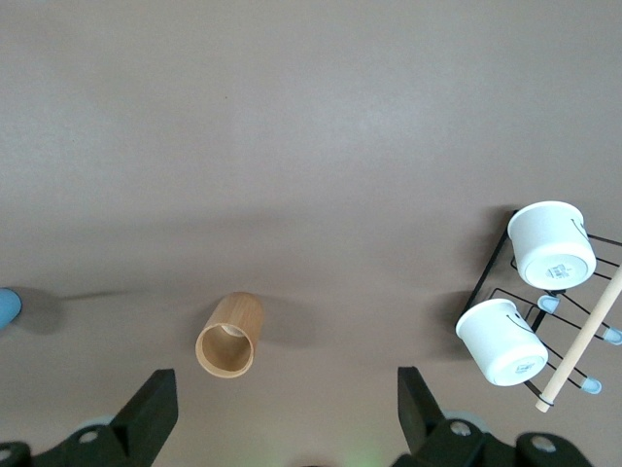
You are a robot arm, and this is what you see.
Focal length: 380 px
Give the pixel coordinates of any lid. not in this picture
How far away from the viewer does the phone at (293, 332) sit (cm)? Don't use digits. no phone in this image
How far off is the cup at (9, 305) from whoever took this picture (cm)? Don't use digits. fifty-nine centimetres
